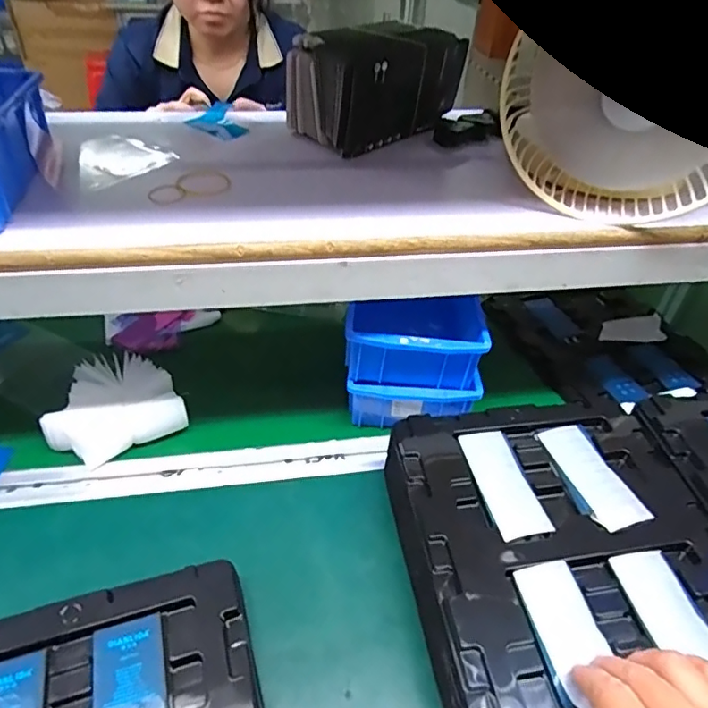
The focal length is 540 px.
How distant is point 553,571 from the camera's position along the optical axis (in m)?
0.378

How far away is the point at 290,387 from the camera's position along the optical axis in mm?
894

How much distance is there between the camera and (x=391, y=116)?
0.528m

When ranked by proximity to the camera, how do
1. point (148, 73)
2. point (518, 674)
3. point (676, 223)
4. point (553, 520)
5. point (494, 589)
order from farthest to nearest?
point (148, 73)
point (676, 223)
point (553, 520)
point (494, 589)
point (518, 674)

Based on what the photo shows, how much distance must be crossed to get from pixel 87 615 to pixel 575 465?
383 mm

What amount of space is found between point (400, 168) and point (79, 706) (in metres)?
0.496

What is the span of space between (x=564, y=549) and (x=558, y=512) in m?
0.032

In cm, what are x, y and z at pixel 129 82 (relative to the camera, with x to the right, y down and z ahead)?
(-38.6, -46.6, 92.7)

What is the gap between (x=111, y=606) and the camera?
37.4 centimetres

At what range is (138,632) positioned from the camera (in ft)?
1.204

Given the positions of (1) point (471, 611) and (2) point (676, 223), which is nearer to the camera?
(1) point (471, 611)

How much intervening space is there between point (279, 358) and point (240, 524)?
38.6 cm

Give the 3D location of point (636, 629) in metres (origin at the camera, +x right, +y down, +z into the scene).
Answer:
(0.184, 0.180, 0.352)

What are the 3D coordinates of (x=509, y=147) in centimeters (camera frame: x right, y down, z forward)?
(12.6, -16.6, 43.5)

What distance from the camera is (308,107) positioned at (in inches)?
20.86

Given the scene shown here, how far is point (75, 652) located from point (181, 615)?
6.8 centimetres

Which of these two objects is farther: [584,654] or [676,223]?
[676,223]

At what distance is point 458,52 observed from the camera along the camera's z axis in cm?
53.9

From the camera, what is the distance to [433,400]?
0.526 meters

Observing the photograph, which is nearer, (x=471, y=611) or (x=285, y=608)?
(x=471, y=611)

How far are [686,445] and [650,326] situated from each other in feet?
0.905

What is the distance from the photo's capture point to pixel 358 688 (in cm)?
38.5

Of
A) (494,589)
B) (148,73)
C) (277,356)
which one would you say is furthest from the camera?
(148,73)
